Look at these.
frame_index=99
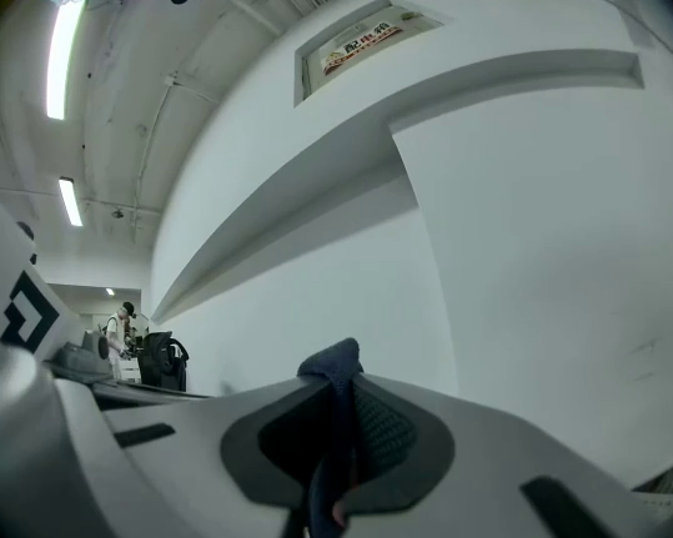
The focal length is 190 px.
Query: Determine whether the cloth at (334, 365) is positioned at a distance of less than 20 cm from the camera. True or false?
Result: true
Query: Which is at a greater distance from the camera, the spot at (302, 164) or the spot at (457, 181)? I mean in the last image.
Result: the spot at (302, 164)
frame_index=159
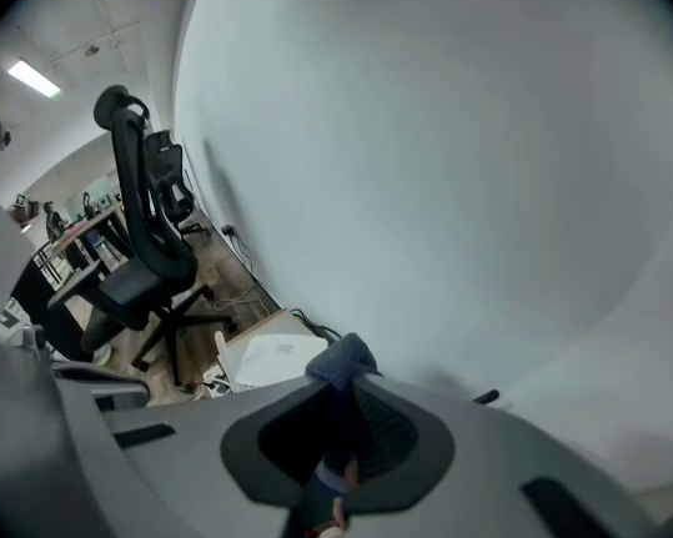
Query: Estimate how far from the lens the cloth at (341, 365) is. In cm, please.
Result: 9.4 cm
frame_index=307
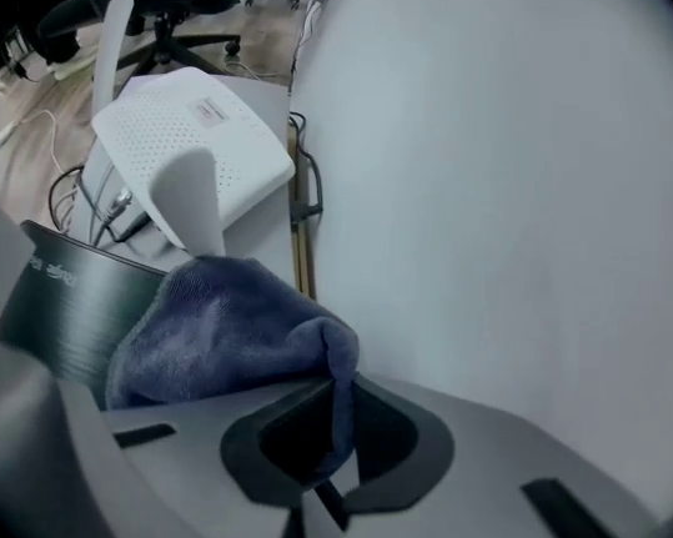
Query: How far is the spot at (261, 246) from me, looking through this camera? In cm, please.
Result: 16.4 cm
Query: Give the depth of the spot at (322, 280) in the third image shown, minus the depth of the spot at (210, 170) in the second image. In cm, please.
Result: -54.1 cm
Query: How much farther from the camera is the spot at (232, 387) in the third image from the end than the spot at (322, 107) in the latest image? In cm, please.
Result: 59.8 cm
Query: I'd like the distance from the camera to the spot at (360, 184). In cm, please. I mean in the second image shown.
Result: 19.4 cm
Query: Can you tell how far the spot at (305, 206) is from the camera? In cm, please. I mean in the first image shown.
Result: 59.5 cm
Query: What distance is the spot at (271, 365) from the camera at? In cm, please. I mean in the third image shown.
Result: 9.3 cm
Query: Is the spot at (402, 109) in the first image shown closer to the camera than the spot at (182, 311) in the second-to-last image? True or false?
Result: true
